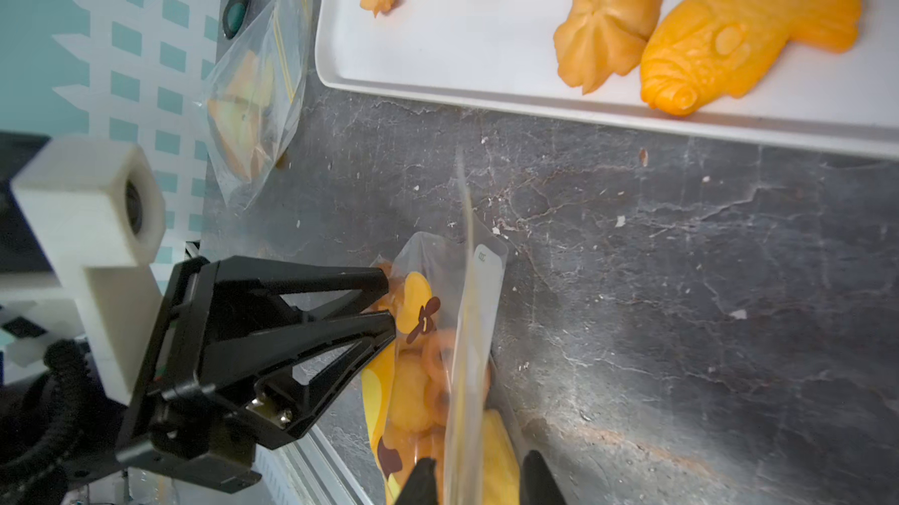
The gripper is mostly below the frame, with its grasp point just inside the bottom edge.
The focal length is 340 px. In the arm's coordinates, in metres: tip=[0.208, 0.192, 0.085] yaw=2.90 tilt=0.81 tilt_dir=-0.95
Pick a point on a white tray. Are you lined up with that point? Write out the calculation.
White tray: pixel (832, 116)
Going straight down, the gripper lands at: (582, 413)
Offset right in the image ~ 0.081 m
Offset up in the image ~ 0.102 m
Image right, in the arm's axes = (cos(yaw), sin(yaw)) = (cos(2.90), sin(2.90)) = (-0.971, 0.239)
Image up, in the arm's axes = (-sin(yaw), cos(yaw)) = (-0.239, -0.971)
Move = offset right * image right + offset up * image up = 0.081 * (-0.971, 0.239) + 0.102 * (-0.239, -0.971) = (-0.103, -0.080) m
New position = tip + move = (0.208, 0.192) + (-0.103, -0.080) = (0.105, 0.112) m
Length of the move = sqrt((-0.103)**2 + (-0.080)**2) = 0.130 m
Lined up (within 0.02 m)? 0.130 >= 0.02, so no
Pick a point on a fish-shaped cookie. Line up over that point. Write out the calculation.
Fish-shaped cookie: pixel (715, 46)
Going straight down, the gripper lands at: (582, 413)
Offset right in the image ~ 0.052 m
Offset up in the image ~ 0.126 m
Image right, in the arm's axes = (cos(yaw), sin(yaw)) = (cos(2.90), sin(2.90)) = (-0.971, 0.239)
Image up, in the arm's axes = (-sin(yaw), cos(yaw)) = (-0.239, -0.971)
Move = offset right * image right + offset up * image up = 0.052 * (-0.971, 0.239) + 0.126 * (-0.239, -0.971) = (-0.081, -0.110) m
New position = tip + move = (0.208, 0.192) + (-0.081, -0.110) = (0.127, 0.082) m
Length of the move = sqrt((-0.081)**2 + (-0.110)**2) = 0.137 m
Lined up before the move (within 0.02 m)? 0.137 >= 0.02, so no
